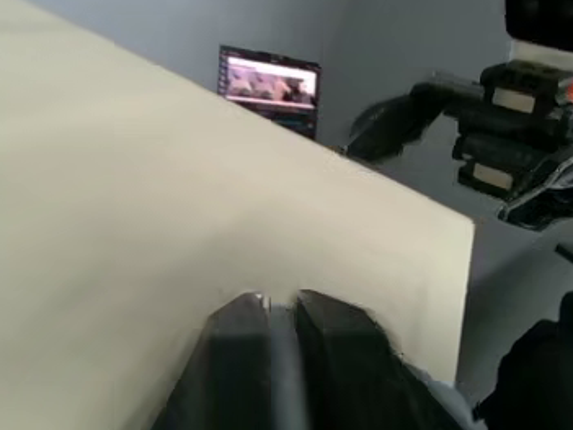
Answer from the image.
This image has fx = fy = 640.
Pixel <59, 347> further away than pixel <537, 357>?
No
Pixel <457, 304> further away than pixel <74, 334>?
Yes
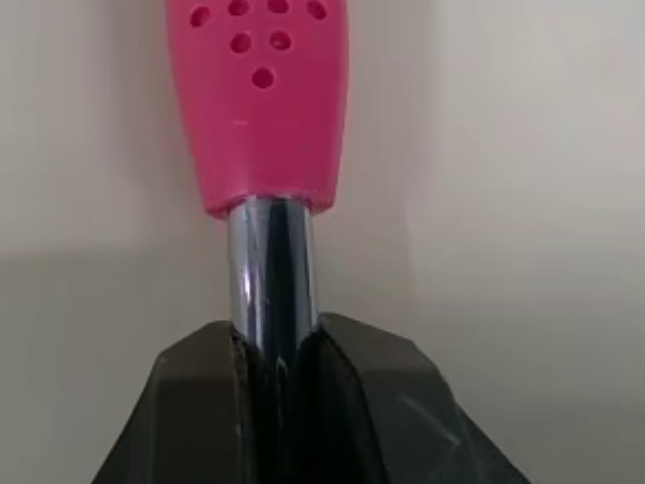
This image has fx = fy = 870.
Pixel <325, 7> further away than pixel <469, 36>?
No
